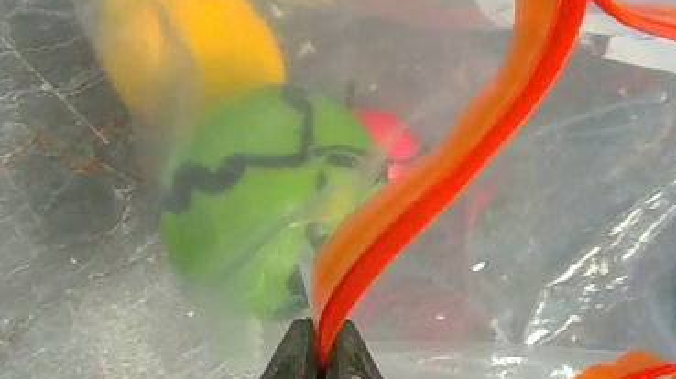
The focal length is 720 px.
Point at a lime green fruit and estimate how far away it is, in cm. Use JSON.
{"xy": [272, 171], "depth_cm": 36.8}
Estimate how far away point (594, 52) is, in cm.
50.9
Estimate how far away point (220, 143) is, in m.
0.358
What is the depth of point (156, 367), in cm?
34.7
